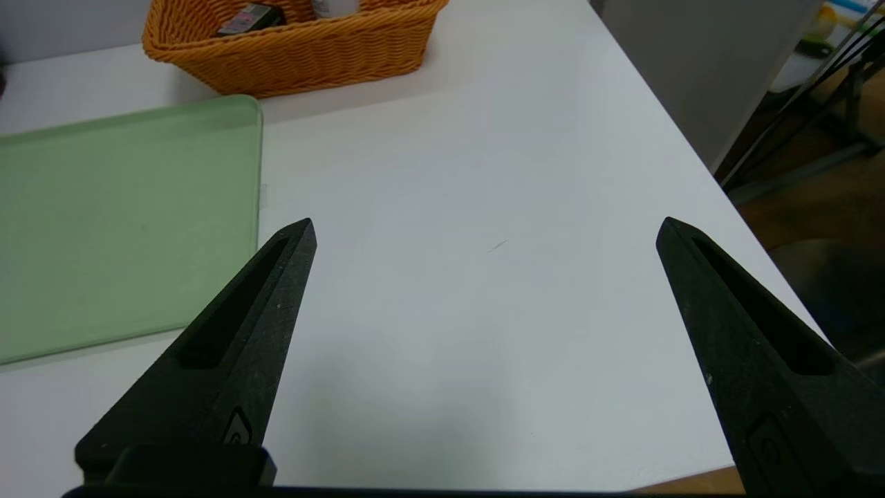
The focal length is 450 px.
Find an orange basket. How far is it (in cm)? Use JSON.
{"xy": [297, 48], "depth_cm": 42.7}
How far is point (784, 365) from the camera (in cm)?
7.2
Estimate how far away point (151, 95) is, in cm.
50.4
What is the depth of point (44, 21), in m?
0.53
